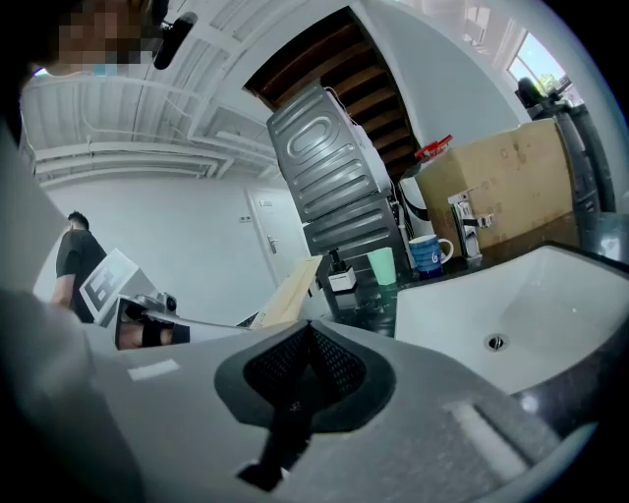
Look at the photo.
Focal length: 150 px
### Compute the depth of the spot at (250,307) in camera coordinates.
Its depth is about 187.4 cm.

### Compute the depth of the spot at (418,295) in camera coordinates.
Its depth is about 26.8 cm.

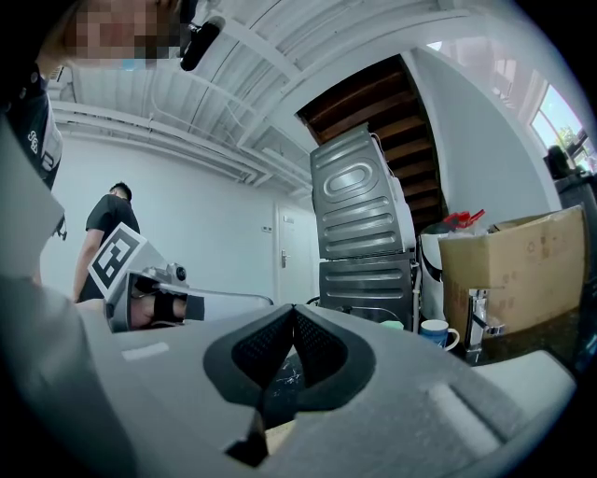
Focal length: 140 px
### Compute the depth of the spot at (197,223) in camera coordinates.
Its depth is about 155.3 cm.

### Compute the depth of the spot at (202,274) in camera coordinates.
Its depth is about 150.7 cm.

